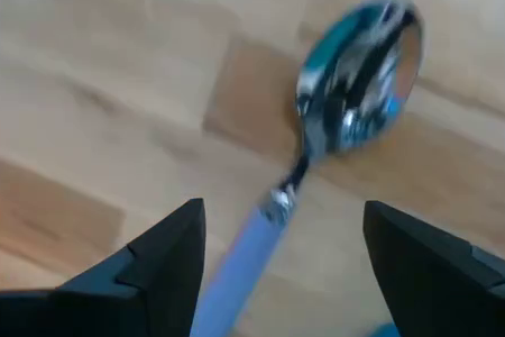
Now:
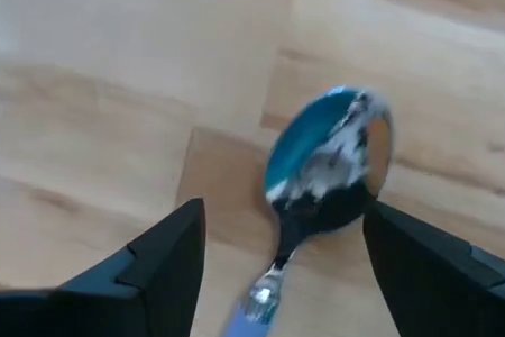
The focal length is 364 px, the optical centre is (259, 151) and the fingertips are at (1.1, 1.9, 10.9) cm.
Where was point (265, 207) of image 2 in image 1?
[294, 119]
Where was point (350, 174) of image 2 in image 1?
[375, 91]
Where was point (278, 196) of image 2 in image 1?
[307, 109]
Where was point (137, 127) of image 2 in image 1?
[179, 32]
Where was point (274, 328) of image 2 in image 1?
[286, 235]
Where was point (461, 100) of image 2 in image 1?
[490, 29]
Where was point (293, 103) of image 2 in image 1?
[329, 17]
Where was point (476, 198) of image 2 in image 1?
[489, 124]
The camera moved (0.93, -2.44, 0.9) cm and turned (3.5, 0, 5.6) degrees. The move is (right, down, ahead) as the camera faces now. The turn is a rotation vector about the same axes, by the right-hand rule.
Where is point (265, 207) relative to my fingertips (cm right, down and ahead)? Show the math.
Match in image 1: (294, 119)
Lens distortion: small
Corrected for the turn = (294, 119) rotated by (-3.5, 0, -5.6) degrees = (292, 138)
Parallax in y = 138 - 207 = -69 px
Pixels from centre = 138 - 151 = -13 px
Depth = (focal length * move down - pixels from centre * move ahead) / parallax = (364 * (-2.44) - (-13) * 0.9) / (-69) = (-888.16 - (-11.7)) / (-69) = -876.46 / (-69) = 12.7 cm
Right of the camera = (x - centre x) * depth / focal length = (265 - 259) * 12.7 / 364 = 0.2 cm
Down from the camera = (y - centre y) * depth / focal length = (207 - 151) * 12.7 / 364 = 2.0 cm
From the fingertips = (right, down, depth) - fingertips = (0.2, 2.0, 12.7) - (1.1, 1.9, 10.9) = (-0.9, 0.1, 1.8) cm
If I closed now, would that point be between the fingertips? no
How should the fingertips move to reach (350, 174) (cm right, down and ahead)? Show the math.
Match in image 1: (375, 91)
Lens distortion: small
Corrected for the turn = (375, 91) rotated by (-3.5, 0, -5.6) degrees = (369, 103)
Parallax in y = 103 - 174 = -71 px
Pixels from centre = 103 - 151 = -48 px
Depth = (focal length * move down - pixels from centre * move ahead) / parallax = (364 * (-2.44) - (-48) * 0.9) / (-71) = (-888.16 - (-43.2)) / (-71) = -844.96 / (-71) = 11.9 cm
Right of the camera = (x - centre x) * depth / focal length = (350 - 259) * 11.9 / 364 = 3.0 cm
Down from the camera = (y - centre y) * depth / focal length = (174 - 151) * 11.9 / 364 = 0.8 cm
From the fingertips = (right, down, depth) - fingertips = (3.0, 0.8, 11.9) - (1.1, 1.9, 10.9) = (1.9, -1.1, 1.0) cm
If I closed now, would that point be between the fingertips? maybe
